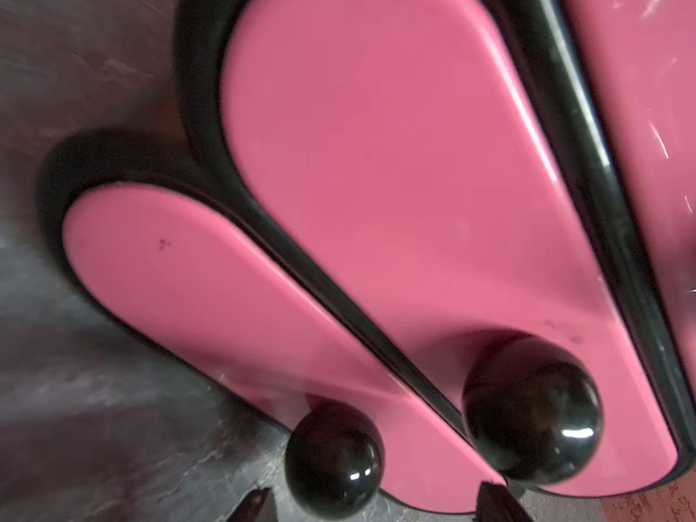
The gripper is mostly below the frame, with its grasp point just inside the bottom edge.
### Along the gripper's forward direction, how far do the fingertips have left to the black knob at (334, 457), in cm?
1.4

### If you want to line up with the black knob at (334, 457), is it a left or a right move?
left

